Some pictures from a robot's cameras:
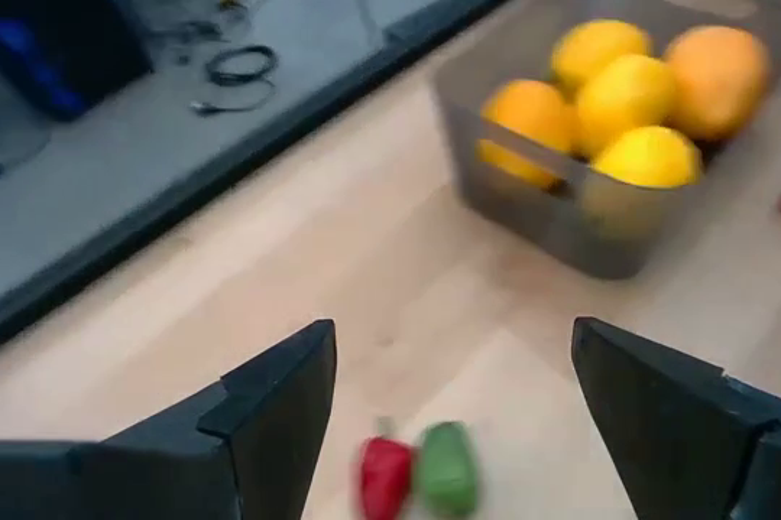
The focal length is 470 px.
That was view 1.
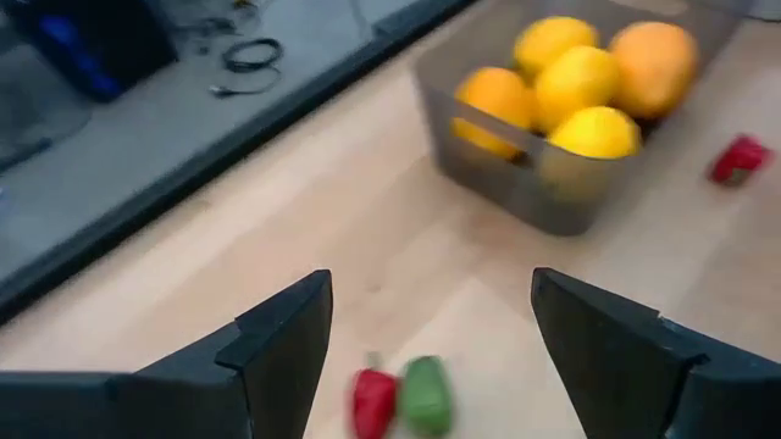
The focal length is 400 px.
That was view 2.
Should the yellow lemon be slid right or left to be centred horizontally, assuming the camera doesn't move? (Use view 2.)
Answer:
left
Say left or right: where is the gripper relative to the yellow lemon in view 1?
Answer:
left
